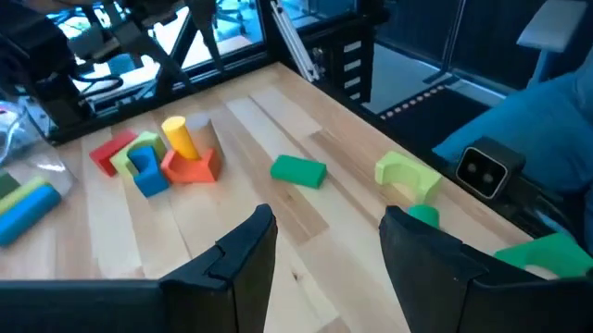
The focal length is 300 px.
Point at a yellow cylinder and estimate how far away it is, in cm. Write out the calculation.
Position in the image: (173, 125)
Edge pixels: (171, 118), (187, 158)
Size in the image = √((187 - 171)² + (158 - 118)²) = 43 px
Physical size ≈ 5.2 cm
Depth = focal length · physical size / size in the image = 300 · 5.2 / 43 = 36.3 cm
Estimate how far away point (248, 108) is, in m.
0.472
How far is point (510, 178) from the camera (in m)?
0.268
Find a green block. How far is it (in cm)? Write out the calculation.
Position in the image: (301, 171)
Edge pixels: (272, 164), (325, 177)
Size in the image = √((325 - 272)² + (177 - 164)²) = 55 px
Physical size ≈ 6.3 cm
Depth = focal length · physical size / size in the image = 300 · 6.3 / 55 = 34.4 cm
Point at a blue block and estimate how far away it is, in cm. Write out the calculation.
Position in the image: (21, 216)
Edge pixels: (16, 204), (33, 224)
Size in the image = √((33 - 16)² + (224 - 204)²) = 26 px
Physical size ≈ 3.0 cm
Depth = focal length · physical size / size in the image = 300 · 3.0 / 26 = 34.6 cm
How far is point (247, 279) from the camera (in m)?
0.068
